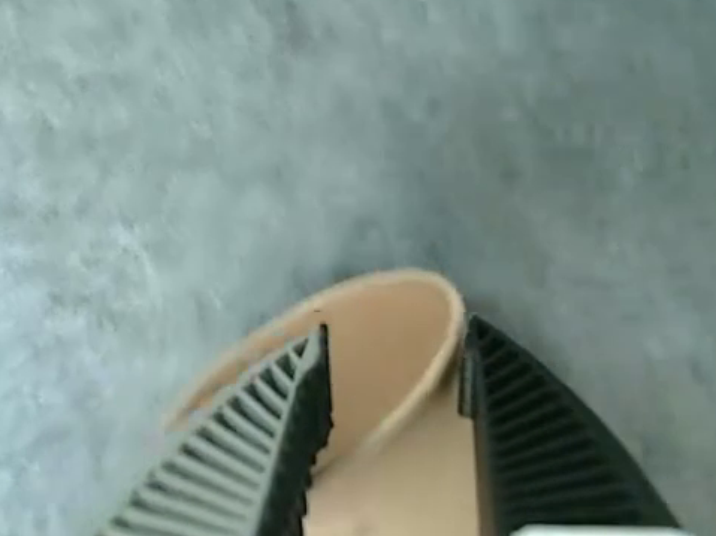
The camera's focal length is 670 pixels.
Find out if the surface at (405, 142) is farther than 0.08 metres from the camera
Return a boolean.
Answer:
True
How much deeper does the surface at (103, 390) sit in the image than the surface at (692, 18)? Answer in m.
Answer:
0.039
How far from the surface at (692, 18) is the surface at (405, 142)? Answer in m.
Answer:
0.081
